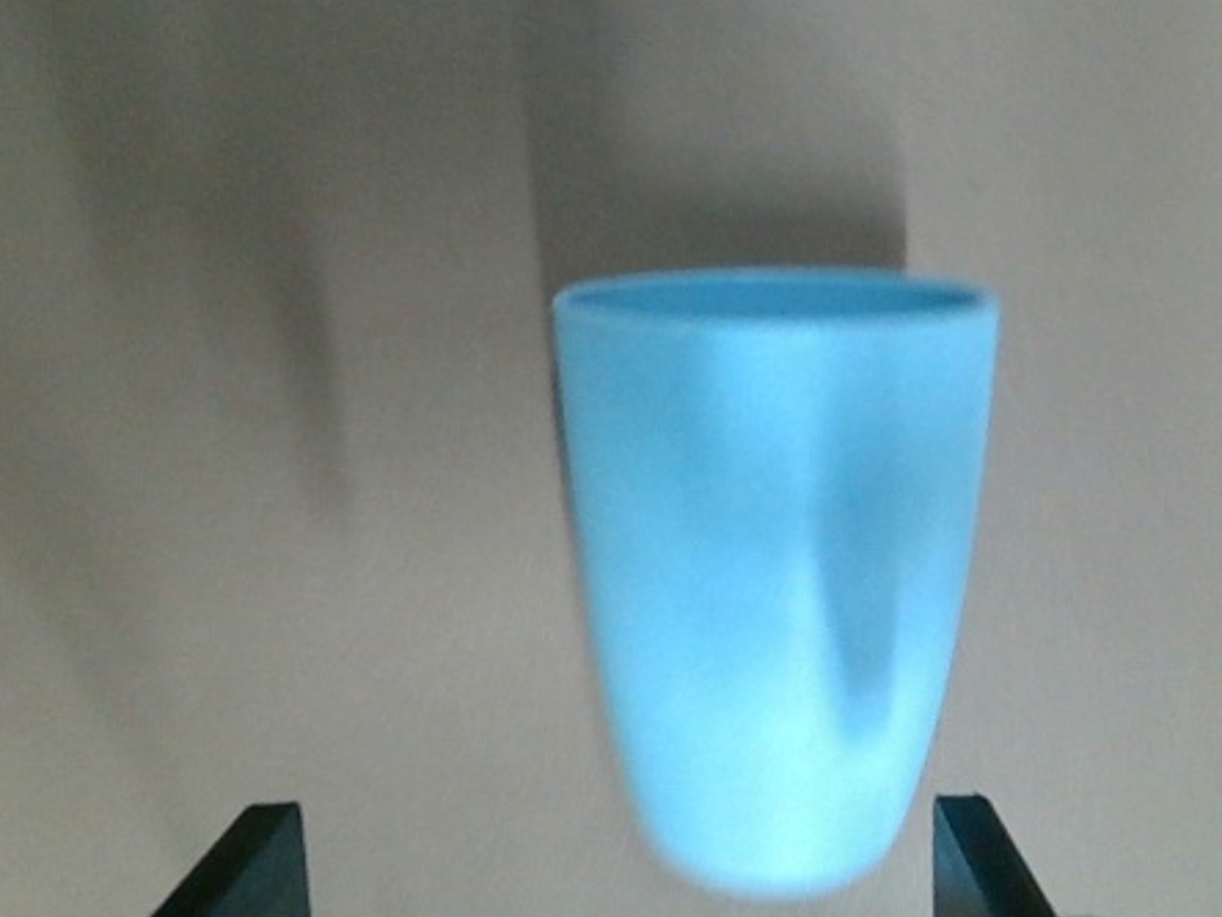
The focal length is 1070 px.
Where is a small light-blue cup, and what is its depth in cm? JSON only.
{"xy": [774, 425], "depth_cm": 17.8}
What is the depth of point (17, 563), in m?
0.236
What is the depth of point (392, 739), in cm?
24.4
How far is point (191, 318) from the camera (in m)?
0.229
